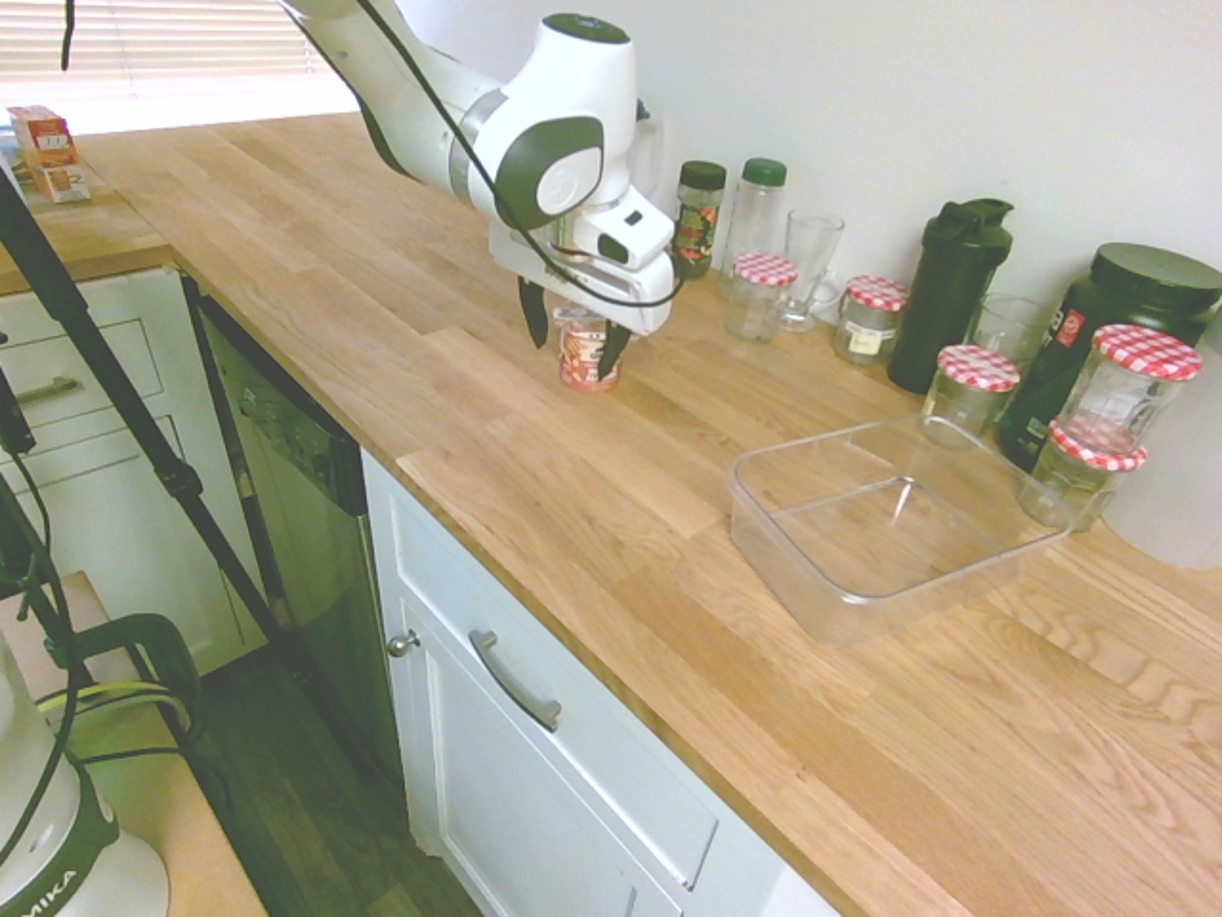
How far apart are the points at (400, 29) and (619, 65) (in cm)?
15.8
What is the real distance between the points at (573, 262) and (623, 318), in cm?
7.0
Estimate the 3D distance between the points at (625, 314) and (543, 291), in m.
0.12
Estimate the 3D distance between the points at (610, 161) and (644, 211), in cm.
6.9
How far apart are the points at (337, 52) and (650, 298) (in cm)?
30.9
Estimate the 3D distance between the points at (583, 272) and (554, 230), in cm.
6.1
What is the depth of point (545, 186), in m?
0.54
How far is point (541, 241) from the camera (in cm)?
72.1
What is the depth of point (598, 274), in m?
0.70
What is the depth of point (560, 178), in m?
0.55
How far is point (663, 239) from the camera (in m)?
0.66
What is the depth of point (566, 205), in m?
0.57
